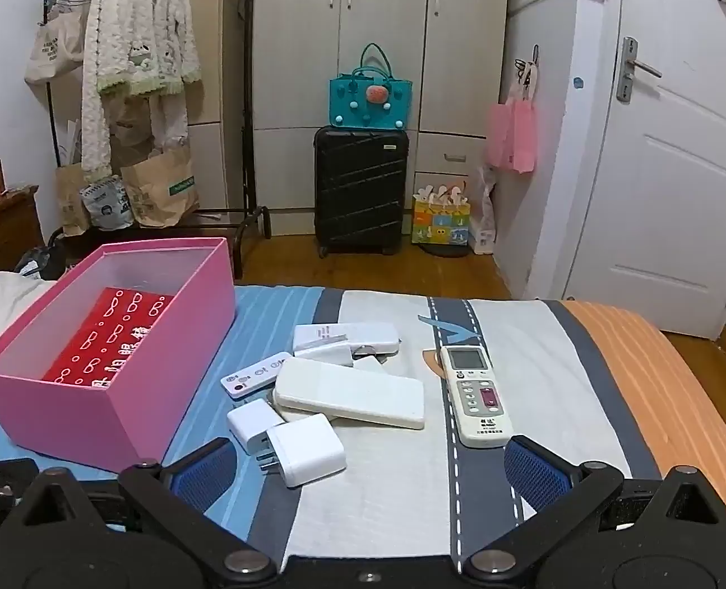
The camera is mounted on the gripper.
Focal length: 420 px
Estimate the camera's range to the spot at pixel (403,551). Around 0.254 meters.
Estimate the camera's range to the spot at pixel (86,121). Around 1.113 meters.
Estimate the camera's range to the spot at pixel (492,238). Around 1.794 meters.
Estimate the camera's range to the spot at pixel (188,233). Around 1.908 meters.
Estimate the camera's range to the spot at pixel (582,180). Around 1.151 meters.
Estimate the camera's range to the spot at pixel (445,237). Around 1.815 meters.
